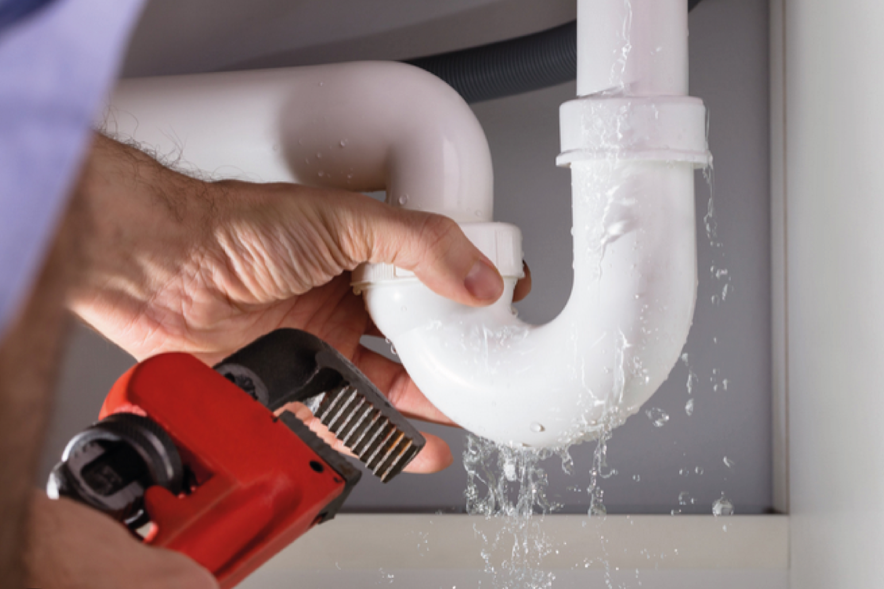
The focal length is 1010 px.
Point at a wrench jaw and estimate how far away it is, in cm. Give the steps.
Position in the image: (326, 396)
Edge pixels: (248, 345), (416, 455)
Apparent span = √((416 - 248)² + (455 - 345)²) = 201 px
Real span ≈ 6.3 cm
Distance from the camera = focal length · real span / apparent span = 1010 · 6.3 / 201 = 31.7 cm
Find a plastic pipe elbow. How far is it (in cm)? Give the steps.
Position in the image: (320, 131)
Edge pixels: (110, 101), (490, 154)
Apparent span = √((490 - 110)² + (154 - 101)²) = 384 px
Real span ≈ 13.8 cm
Distance from the camera = focal length · real span / apparent span = 1010 · 13.8 / 384 = 36.3 cm
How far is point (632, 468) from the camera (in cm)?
46.0
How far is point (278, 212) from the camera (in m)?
0.349
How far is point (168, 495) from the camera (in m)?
0.258
